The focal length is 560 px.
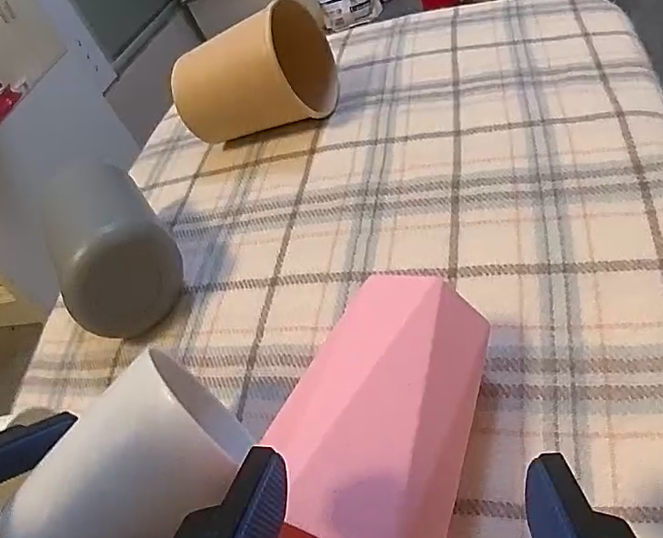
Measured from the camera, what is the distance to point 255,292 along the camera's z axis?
0.29 m

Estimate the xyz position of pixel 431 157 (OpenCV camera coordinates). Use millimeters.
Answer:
(54, -62, 305)

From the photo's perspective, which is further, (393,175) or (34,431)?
(393,175)

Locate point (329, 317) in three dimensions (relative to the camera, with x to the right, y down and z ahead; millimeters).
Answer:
(-1, 22, 259)

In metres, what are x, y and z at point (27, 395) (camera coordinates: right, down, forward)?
(-0.198, 0.076, 0.317)

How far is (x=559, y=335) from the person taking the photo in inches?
8.11

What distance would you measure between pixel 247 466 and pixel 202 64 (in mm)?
305

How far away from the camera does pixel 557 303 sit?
215 mm

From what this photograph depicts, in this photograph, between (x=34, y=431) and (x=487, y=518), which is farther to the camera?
(x=34, y=431)

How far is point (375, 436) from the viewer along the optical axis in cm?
15.0

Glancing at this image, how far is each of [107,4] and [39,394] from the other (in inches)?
65.19

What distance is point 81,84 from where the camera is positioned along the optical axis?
142.6 cm

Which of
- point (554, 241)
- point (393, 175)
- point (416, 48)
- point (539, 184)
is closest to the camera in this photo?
point (554, 241)

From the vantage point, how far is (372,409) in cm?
15.6

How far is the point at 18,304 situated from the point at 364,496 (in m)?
1.41

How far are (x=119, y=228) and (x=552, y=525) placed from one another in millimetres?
244

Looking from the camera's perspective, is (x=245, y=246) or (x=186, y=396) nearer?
(x=186, y=396)

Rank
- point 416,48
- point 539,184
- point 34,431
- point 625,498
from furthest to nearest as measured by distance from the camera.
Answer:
1. point 416,48
2. point 539,184
3. point 34,431
4. point 625,498

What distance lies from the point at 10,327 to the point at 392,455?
1567 mm

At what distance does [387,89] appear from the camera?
0.37 metres

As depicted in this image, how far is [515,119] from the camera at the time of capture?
11.81 inches

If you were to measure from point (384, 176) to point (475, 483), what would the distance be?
182 millimetres

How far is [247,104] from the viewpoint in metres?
0.35
